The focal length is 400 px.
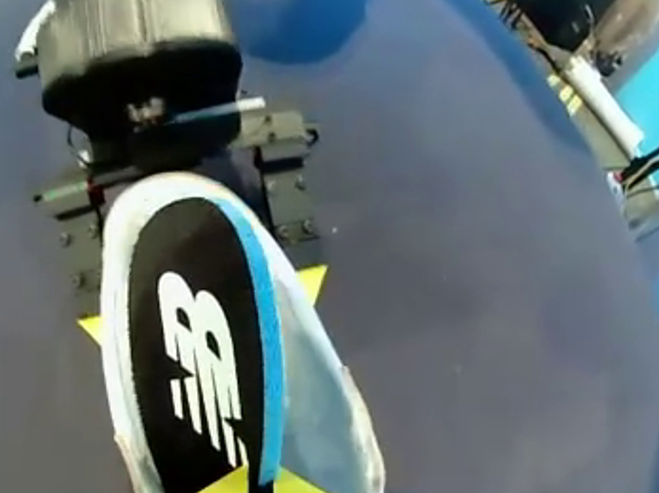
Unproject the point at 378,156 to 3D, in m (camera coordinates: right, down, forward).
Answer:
(0.037, -0.066, 0.286)

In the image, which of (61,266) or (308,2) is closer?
(61,266)

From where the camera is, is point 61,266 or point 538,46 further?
point 538,46

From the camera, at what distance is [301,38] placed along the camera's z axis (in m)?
0.324

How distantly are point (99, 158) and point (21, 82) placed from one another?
22.6cm

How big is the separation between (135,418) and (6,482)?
15.4cm

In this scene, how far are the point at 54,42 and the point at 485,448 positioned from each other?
0.969 ft

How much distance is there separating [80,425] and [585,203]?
17.14 inches

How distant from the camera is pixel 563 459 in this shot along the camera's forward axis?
0.229 meters

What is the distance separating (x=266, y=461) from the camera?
0.091m

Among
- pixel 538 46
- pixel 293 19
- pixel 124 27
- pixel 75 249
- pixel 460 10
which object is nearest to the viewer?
pixel 124 27

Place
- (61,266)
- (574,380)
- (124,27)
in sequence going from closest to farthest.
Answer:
(124,27) < (61,266) < (574,380)

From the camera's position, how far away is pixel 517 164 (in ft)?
1.040

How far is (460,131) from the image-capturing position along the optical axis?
31.5cm

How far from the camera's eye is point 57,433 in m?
0.173

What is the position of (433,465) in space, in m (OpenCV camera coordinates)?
(0.068, 0.128, 0.212)

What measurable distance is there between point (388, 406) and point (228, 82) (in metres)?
0.189

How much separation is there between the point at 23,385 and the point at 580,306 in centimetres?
40.2

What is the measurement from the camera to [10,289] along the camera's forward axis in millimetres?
199

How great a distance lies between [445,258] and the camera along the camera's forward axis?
0.265 meters

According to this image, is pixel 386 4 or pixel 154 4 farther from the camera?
pixel 386 4

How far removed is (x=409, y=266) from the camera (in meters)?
0.257

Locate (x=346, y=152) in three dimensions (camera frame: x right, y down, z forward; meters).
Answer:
(0.013, -0.067, 0.282)
